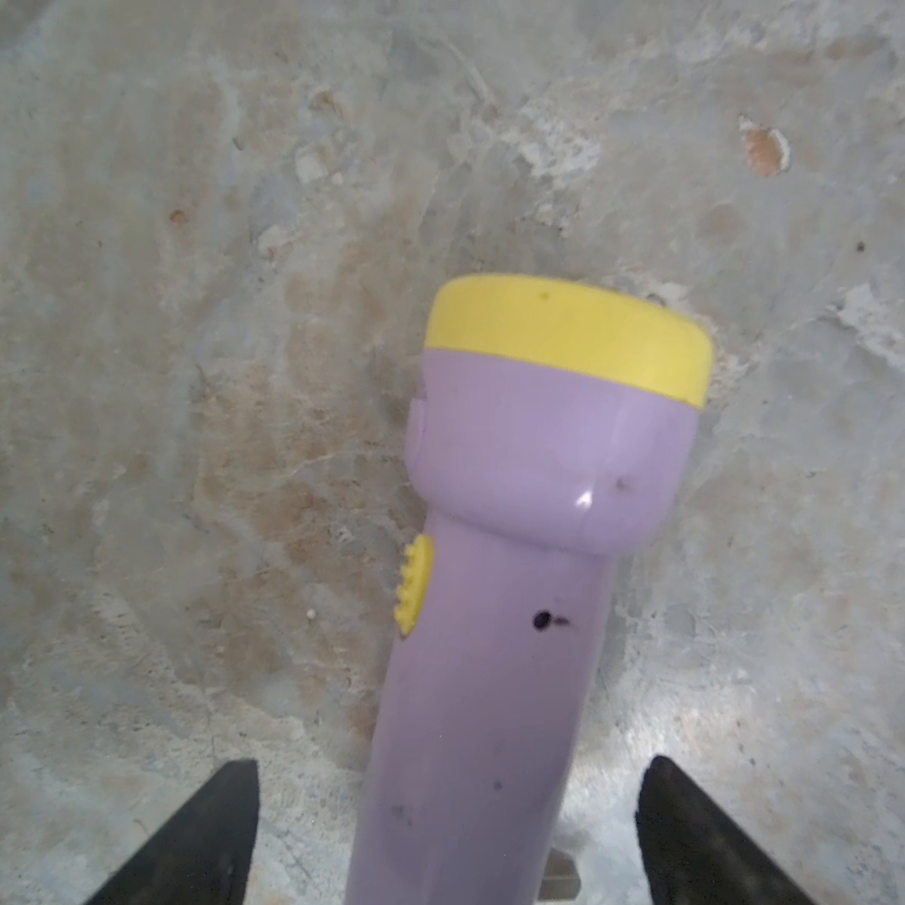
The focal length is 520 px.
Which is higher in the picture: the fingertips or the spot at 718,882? the fingertips
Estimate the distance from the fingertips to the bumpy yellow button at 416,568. approximately 1.5 in
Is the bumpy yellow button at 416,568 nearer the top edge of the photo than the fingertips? yes
